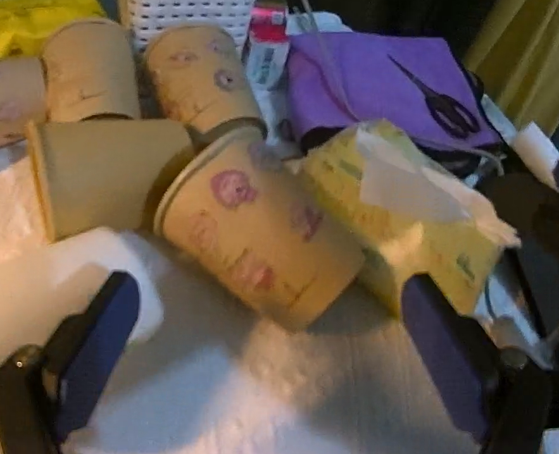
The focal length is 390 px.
Question: Depth reading at the spot at pixel [206, 411]? Use centimeters.
Answer: About 16.2cm

Question: how about the spot at pixel [15, 56], is it farther than 15cm from the camera
(Y/N)
Answer: Y

Question: More than 10cm between the camera and the spot at pixel [87, 0]? (Y/N)
Answer: Y

Question: How far off is the spot at pixel [206, 411] from the spot at pixel [370, 195]? Use centimeters.
Answer: About 12.5cm

Question: how far apart the spot at pixel [15, 56] and the spot at pixel [435, 245]
Use centimeters.
Answer: About 29.1cm

